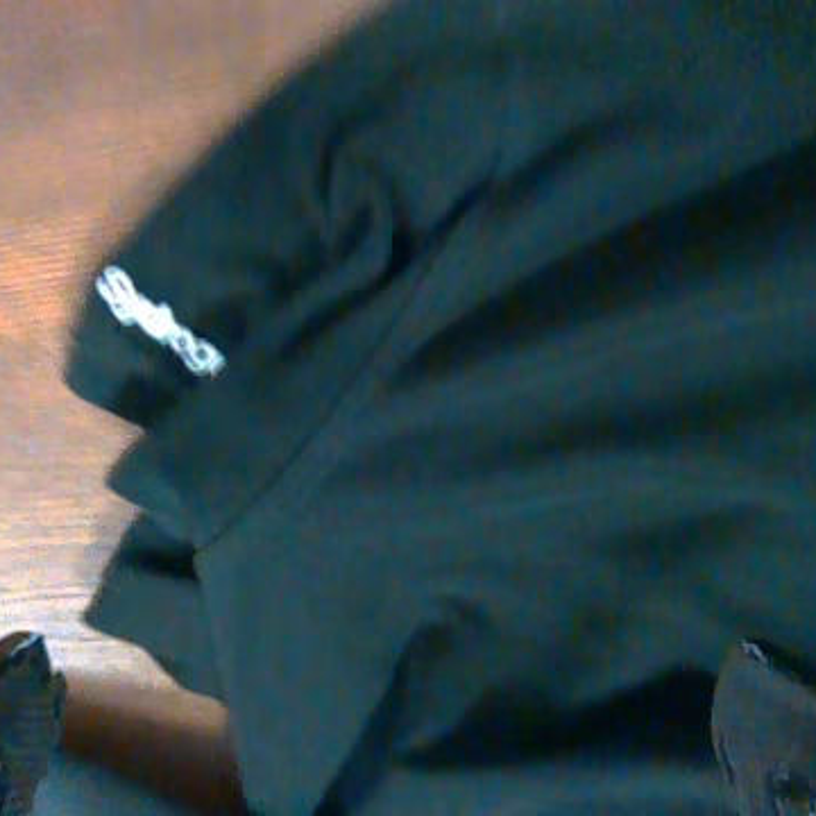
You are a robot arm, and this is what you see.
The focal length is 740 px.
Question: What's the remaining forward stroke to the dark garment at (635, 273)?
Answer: 5.3 inches

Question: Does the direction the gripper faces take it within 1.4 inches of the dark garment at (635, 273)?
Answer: nope

